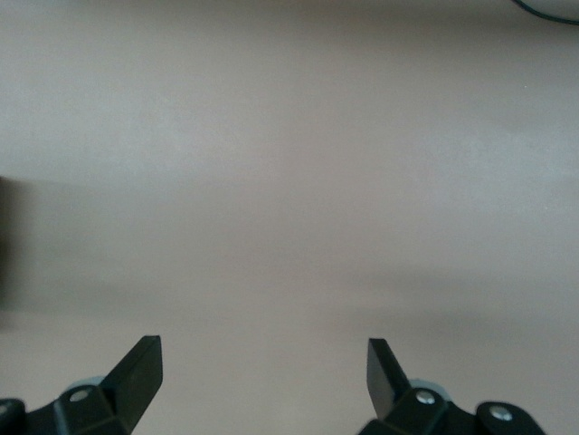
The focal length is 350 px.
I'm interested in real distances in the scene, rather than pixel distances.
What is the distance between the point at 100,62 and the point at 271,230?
1.246ft

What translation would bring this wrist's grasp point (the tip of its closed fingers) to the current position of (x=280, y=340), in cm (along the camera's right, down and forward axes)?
(-0.9, 14.0, 41.3)

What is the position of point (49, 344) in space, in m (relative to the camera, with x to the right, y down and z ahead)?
(-0.409, 0.212, 0.585)

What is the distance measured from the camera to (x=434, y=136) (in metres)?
0.55

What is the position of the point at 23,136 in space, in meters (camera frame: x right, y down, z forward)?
(-0.434, -0.134, 0.562)

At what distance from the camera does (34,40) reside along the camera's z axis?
1.797 feet

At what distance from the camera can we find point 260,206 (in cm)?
56.4

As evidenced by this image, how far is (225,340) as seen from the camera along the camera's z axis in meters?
0.58

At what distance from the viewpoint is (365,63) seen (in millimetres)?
544

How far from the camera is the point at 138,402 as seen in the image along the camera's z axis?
0.430ft

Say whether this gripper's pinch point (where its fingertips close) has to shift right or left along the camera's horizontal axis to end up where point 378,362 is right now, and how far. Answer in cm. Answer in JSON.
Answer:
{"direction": "right", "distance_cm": 4.3}

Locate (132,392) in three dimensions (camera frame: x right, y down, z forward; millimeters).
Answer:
(-57, 62, 124)

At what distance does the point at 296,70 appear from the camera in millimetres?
547

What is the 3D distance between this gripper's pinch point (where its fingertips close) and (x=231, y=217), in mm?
416

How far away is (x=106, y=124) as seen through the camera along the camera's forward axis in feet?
1.83

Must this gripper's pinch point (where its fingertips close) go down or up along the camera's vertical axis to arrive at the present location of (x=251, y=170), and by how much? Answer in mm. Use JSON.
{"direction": "up", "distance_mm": 136}

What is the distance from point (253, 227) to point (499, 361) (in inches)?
18.11

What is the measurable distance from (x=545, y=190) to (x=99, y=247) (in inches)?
28.76

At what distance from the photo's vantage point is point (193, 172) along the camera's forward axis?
561mm

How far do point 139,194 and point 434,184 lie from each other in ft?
1.56

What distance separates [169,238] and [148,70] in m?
0.27

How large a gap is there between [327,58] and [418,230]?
30.8 centimetres
